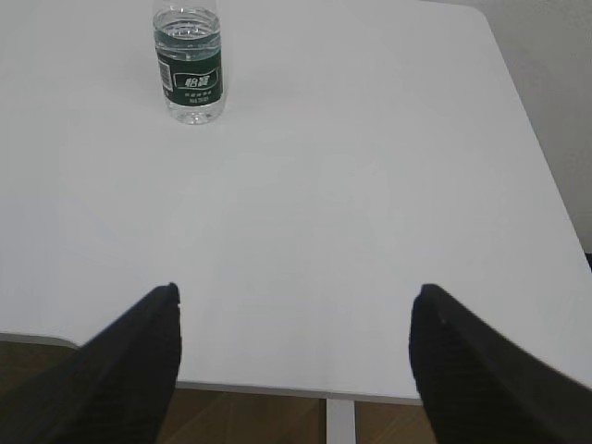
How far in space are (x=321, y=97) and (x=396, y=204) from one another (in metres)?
0.173

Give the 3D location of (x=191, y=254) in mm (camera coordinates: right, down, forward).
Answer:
(-92, 43, 392)

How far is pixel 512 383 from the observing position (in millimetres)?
75

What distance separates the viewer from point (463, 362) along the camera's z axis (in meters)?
0.088

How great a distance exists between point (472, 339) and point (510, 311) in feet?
1.121

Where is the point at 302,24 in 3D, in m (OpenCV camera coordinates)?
(0.006, -0.251, 0.632)

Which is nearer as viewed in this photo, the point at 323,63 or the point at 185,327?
the point at 185,327

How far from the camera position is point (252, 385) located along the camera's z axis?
330mm

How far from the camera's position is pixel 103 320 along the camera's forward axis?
349mm

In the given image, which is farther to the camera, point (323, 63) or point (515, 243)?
point (323, 63)

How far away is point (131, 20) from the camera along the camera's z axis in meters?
0.592

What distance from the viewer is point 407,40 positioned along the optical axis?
63.6cm

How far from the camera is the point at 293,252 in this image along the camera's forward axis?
0.404 meters

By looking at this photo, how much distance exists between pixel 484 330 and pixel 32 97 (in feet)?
1.738

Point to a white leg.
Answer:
(340, 424)

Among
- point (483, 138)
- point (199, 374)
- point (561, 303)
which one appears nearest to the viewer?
point (199, 374)

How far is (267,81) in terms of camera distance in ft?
1.807

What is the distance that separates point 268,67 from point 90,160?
0.795 feet
